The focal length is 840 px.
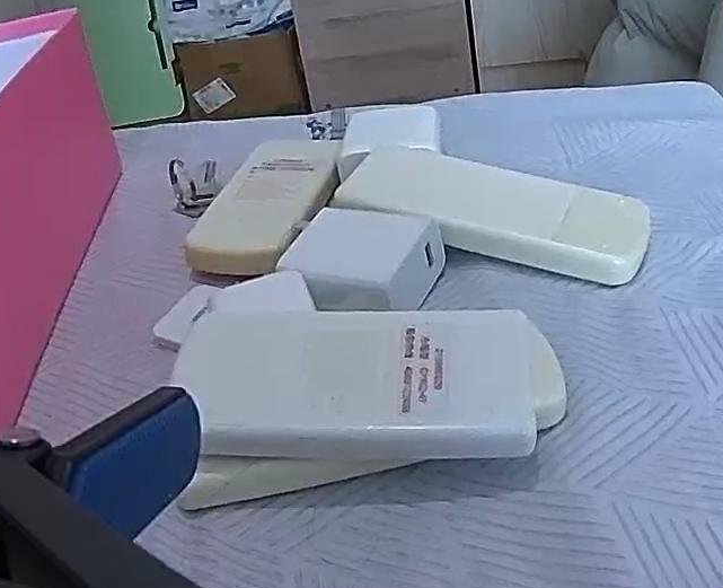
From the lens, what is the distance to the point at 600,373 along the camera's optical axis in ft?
1.00

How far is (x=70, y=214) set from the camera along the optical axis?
425mm

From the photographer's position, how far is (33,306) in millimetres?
367

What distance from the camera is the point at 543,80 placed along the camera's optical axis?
2.13 meters

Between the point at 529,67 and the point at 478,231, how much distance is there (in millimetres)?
1887

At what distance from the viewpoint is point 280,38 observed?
7.323 feet

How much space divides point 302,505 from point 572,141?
0.28m

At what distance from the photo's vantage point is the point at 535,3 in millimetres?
2010

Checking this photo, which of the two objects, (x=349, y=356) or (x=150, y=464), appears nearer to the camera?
(x=150, y=464)

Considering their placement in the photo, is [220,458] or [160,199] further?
[160,199]

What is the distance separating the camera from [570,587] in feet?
0.75

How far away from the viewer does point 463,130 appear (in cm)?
48.8

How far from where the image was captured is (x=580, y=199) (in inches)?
14.57

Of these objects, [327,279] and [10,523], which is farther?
[327,279]

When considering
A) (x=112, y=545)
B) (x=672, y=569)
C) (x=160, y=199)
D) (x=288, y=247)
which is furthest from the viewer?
(x=160, y=199)

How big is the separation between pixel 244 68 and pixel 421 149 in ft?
6.62

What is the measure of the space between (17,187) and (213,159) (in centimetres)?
16.9

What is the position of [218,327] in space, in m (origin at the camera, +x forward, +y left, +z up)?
(0.299, 0.051, -0.013)

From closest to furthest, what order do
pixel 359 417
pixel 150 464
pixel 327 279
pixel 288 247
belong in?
1. pixel 150 464
2. pixel 359 417
3. pixel 327 279
4. pixel 288 247

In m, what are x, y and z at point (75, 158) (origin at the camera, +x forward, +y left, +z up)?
(0.436, 0.157, 0.070)

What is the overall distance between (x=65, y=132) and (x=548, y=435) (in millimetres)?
297

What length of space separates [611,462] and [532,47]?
197.7 centimetres

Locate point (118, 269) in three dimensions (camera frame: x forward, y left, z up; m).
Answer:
(0.422, 0.125, 0.011)
